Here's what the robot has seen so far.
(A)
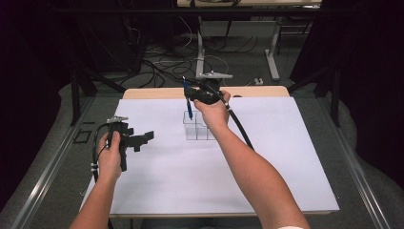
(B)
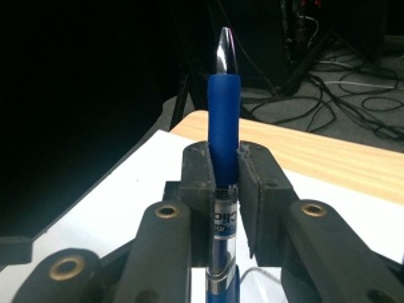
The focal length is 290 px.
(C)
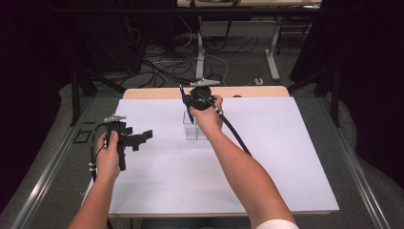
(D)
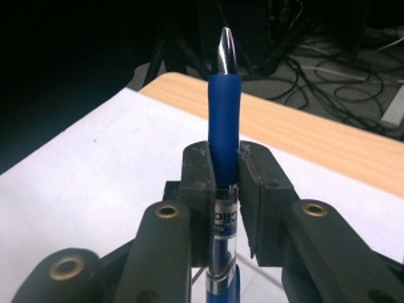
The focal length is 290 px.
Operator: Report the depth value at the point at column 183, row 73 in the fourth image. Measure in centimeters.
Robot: 148.1 centimetres
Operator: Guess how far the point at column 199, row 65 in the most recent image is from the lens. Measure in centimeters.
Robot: 144.6 centimetres
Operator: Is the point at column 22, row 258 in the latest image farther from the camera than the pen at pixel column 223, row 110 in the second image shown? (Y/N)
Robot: Y
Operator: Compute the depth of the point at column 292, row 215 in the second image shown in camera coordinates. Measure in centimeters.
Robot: 6.7 centimetres
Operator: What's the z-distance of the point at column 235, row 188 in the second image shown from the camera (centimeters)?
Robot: 9.9 centimetres
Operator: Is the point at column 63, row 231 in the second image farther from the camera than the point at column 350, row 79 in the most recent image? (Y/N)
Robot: N
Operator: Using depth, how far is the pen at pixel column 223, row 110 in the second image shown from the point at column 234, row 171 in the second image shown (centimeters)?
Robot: 2.1 centimetres
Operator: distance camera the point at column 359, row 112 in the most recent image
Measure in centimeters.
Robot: 128.1 centimetres
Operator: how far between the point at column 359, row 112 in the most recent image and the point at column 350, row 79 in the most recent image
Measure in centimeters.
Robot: 26.3 centimetres
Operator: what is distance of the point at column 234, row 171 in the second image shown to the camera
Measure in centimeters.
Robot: 9.8 centimetres
